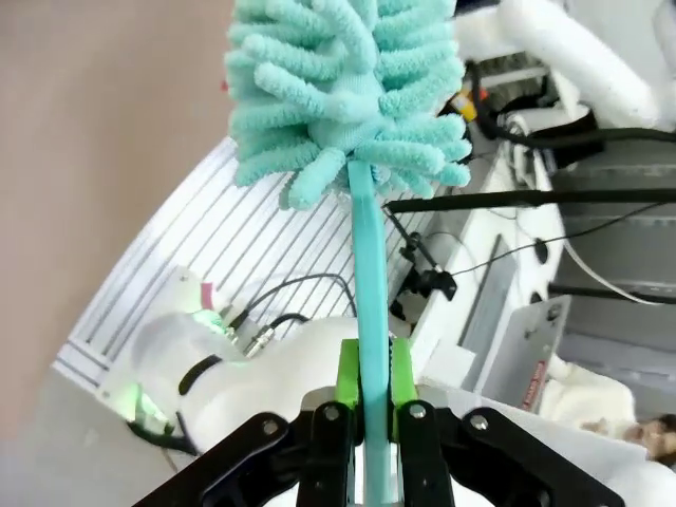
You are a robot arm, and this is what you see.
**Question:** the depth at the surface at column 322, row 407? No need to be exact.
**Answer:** approximately 4 in

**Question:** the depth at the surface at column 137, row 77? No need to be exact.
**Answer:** approximately 14 in

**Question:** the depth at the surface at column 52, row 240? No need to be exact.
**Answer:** approximately 12 in

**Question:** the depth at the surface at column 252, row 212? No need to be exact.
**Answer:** approximately 24 in

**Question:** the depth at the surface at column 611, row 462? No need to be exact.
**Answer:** approximately 13 in

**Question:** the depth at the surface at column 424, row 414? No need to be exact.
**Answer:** approximately 4 in

